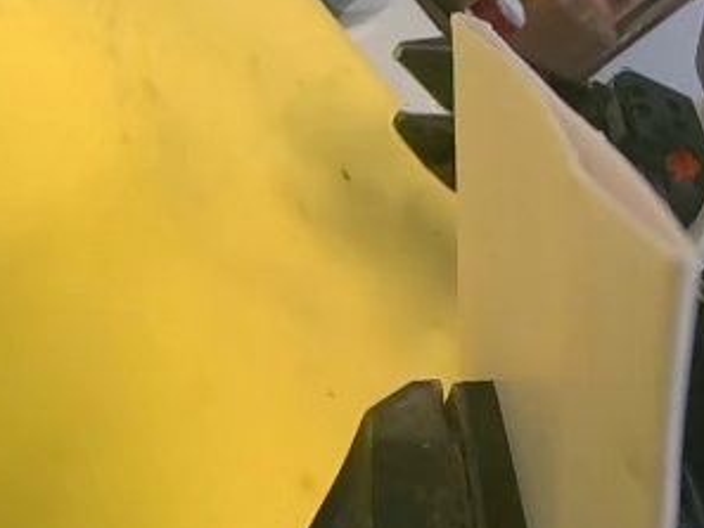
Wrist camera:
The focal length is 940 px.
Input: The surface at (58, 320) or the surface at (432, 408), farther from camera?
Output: The surface at (58, 320)
